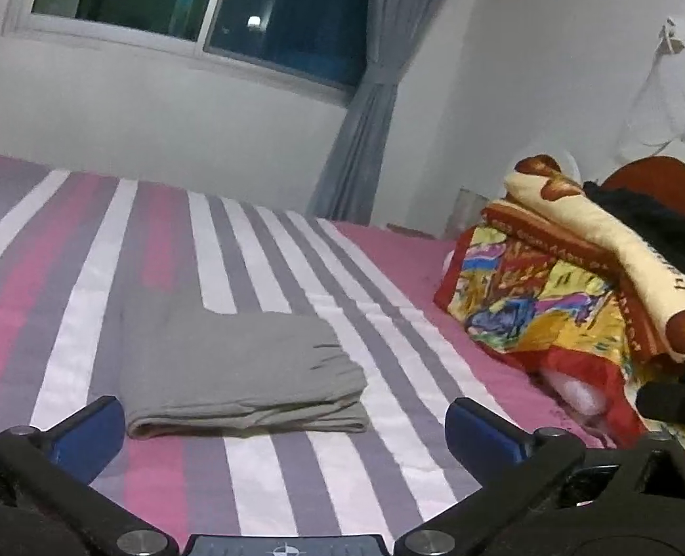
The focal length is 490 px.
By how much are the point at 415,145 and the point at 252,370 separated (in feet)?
6.214

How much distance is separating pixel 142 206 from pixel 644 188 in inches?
53.67

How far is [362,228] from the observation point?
1.576m

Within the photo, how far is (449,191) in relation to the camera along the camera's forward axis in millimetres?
2164

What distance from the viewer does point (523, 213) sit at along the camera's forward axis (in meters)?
1.069

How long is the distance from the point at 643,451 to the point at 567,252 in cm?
95.5

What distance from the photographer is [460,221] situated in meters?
1.961

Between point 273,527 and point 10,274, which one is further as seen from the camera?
point 10,274

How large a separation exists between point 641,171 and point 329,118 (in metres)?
1.364

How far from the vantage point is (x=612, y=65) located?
1385mm

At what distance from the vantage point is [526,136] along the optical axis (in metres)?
1.765

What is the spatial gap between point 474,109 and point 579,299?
4.659ft

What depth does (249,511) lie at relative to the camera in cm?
42.3

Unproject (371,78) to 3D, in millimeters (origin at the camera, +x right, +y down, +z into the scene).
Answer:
(144, -885, 2045)

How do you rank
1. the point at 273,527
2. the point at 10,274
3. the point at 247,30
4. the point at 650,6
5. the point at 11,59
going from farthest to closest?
the point at 247,30, the point at 11,59, the point at 650,6, the point at 10,274, the point at 273,527

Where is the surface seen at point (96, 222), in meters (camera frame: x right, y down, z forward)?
(-0.512, -0.119, 0.927)

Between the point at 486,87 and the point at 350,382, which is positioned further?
the point at 486,87

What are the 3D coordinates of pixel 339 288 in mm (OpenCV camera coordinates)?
(-6, 21, 1022)

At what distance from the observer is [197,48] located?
1804mm

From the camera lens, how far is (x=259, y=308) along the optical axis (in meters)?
0.816

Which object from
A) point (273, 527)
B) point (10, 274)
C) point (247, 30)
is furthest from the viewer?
point (247, 30)

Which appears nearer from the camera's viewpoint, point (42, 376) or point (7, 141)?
point (42, 376)

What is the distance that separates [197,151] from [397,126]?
92.6 centimetres
